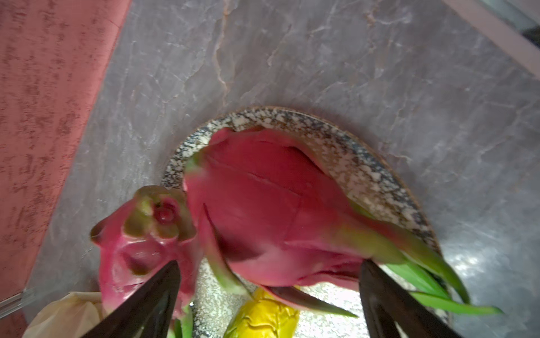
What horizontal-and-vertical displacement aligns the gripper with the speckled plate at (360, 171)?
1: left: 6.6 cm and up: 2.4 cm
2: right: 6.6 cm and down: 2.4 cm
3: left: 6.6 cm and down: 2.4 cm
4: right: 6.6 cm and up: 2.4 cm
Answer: 4
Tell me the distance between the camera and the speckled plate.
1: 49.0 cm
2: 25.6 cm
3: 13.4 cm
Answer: 3
